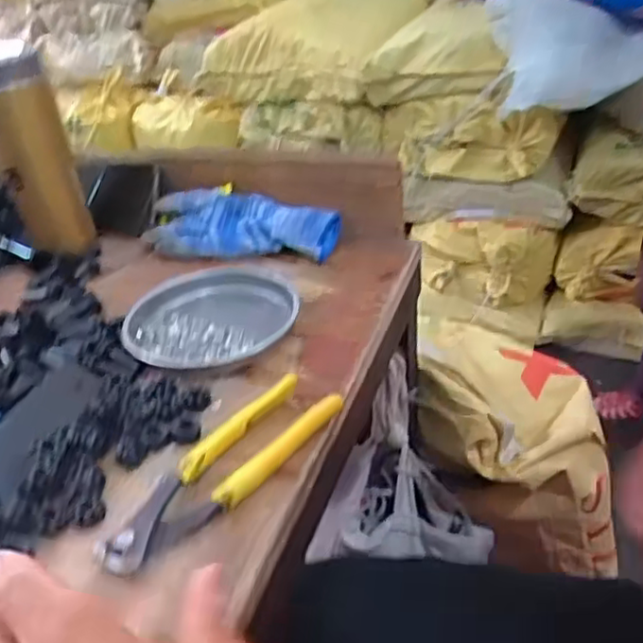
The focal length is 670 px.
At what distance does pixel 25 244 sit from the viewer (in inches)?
25.27

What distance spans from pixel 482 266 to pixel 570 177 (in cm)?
31.5

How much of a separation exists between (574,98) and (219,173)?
1.15 metres

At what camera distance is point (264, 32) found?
67.63 inches

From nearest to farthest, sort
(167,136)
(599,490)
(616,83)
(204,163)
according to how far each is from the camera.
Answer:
(204,163)
(599,490)
(616,83)
(167,136)

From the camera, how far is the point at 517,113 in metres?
1.61

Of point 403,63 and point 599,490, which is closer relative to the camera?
point 599,490

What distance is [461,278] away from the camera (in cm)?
184.5

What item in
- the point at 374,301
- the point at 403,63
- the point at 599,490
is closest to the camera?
the point at 374,301

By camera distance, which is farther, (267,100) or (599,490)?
(267,100)

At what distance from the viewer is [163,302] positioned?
21.87 inches

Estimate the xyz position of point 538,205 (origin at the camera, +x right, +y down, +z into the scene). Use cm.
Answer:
(55.8, -29.8, 173.0)

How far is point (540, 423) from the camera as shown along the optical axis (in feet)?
2.59

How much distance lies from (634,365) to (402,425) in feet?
4.17

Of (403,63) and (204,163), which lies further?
(403,63)

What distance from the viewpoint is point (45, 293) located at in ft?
1.89

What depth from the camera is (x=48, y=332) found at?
21.17 inches

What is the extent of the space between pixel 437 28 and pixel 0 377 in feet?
5.21

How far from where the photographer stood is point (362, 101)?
5.500 feet

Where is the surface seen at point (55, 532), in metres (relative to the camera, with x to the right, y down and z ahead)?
(-0.143, 0.114, 0.362)

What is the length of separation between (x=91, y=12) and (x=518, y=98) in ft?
3.76

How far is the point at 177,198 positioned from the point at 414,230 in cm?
130.7

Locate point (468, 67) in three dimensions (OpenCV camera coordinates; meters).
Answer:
(0.345, -0.596, 1.578)
